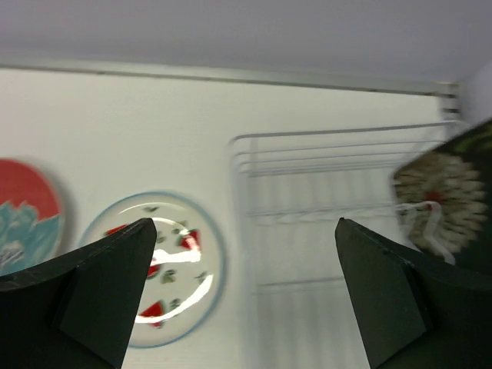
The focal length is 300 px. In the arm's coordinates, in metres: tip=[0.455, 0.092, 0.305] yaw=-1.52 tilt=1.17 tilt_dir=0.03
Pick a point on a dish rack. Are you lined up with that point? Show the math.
Dish rack: pixel (300, 181)
Where the gripper would land if it went straight down: (237, 261)
Offset right in the image ≈ 0.095 m
Offset up in the image ≈ 0.121 m
Image right, in the arm's axes = (cos(yaw), sin(yaw)) = (cos(-1.52), sin(-1.52)) = (0.051, -0.999)
Image up, in the arm's axes = (-sin(yaw), cos(yaw)) = (0.999, 0.051)
Move = offset right · image right + offset up · image up = 0.095 · (0.051, -0.999) + 0.121 · (0.999, 0.051) = (0.126, -0.089) m
New position = tip + move = (0.455, 0.092) + (0.126, -0.089) = (0.581, 0.003) m
Length of the move = √(0.126² + (-0.089)²) = 0.154 m
Lined up (within 0.02 m)? 0.154 ≥ 0.02, so no
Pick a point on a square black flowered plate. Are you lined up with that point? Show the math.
Square black flowered plate: pixel (451, 174)
Where the gripper would land if it went straight down: (237, 261)
Offset right in the image ≈ 0.251 m
Offset up in the image ≈ 0.093 m
Image right, in the arm's axes = (cos(yaw), sin(yaw)) = (cos(-1.52), sin(-1.52)) = (0.051, -0.999)
Image up, in the arm's axes = (-sin(yaw), cos(yaw)) = (0.999, 0.051)
Move = offset right · image right + offset up · image up = 0.251 · (0.051, -0.999) + 0.093 · (0.999, 0.051) = (0.106, -0.246) m
New position = tip + move = (0.455, 0.092) + (0.106, -0.246) = (0.561, -0.154) m
Length of the move = √(0.106² + (-0.246)²) = 0.268 m
Lined up (within 0.02 m)? 0.268 ≥ 0.02, so no
